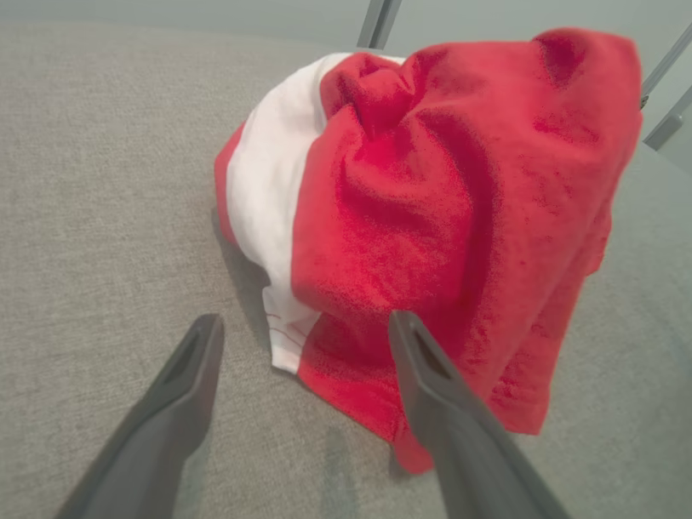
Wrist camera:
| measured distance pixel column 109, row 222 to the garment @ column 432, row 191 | 13 cm |
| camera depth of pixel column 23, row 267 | 14 cm |
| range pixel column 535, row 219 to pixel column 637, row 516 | 16 cm |
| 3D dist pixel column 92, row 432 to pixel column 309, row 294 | 8 cm |
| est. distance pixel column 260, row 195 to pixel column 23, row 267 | 9 cm |
